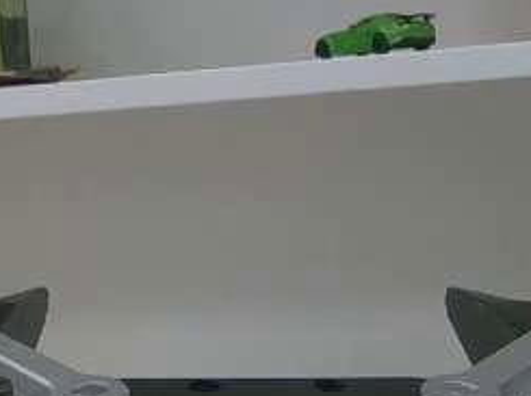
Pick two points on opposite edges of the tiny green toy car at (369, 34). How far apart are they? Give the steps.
True size ≈ 7.3 cm
Endpoints: (320, 38), (435, 29)
Size in pixels = √((435 - 320)² + (38 - 29)²) = 115 px
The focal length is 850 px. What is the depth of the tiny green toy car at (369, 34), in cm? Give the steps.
Depth = focal length × true size / size in pixels = 850 × 7.3 / 115 = 54.0 cm
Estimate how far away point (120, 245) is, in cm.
73.8
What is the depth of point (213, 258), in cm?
72.3
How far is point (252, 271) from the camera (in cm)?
71.7
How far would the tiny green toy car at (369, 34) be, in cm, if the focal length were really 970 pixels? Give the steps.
Depth = focal length × true size / size in pixels = 970 × 7.3 / 115 = 61.6 cm
